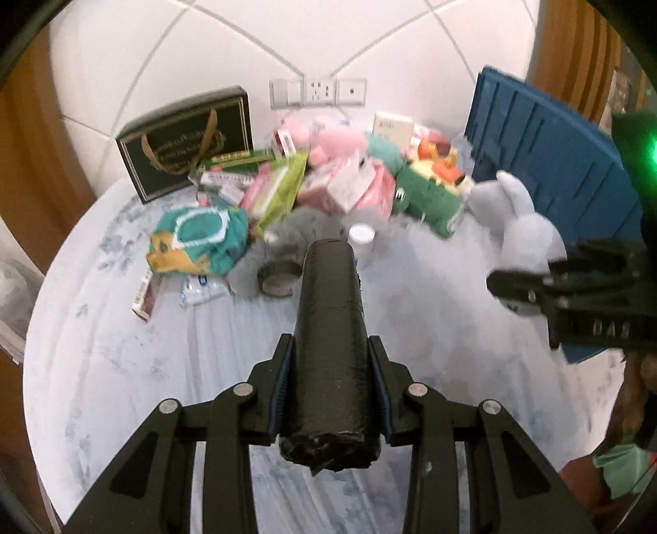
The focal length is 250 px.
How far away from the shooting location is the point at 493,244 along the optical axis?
1.328 ft

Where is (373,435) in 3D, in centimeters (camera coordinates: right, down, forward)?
(1.6, 5.4, 7.4)

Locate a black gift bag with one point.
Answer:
(184,139)

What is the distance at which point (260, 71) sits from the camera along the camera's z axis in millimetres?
446

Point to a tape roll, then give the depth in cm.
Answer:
(279,275), 29.1 cm

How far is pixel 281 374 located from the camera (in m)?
0.089

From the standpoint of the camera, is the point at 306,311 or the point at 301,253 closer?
the point at 306,311

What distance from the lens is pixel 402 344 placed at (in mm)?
294

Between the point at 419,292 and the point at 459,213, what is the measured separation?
190 mm

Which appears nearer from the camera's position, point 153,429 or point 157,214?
point 153,429

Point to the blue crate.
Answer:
[546,164]

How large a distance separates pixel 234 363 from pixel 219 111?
44.7 cm

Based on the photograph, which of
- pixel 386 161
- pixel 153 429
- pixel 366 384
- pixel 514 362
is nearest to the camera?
pixel 153 429

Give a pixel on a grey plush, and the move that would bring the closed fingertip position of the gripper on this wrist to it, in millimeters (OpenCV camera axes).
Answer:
(287, 229), offset (-48, -93, 169)

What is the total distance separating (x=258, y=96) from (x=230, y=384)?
633 mm

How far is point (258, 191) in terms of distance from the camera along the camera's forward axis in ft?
1.252

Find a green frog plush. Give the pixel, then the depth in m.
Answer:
(427, 197), 0.371 m

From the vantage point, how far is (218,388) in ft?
0.824

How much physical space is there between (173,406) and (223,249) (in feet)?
0.883

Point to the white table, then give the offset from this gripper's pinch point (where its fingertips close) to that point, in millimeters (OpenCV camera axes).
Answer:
[122,369], offset (-280, 91, 114)

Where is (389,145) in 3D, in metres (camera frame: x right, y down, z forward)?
(0.108, -0.232, 0.389)

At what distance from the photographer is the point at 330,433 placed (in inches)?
2.74

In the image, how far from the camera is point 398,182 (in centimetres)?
39.6
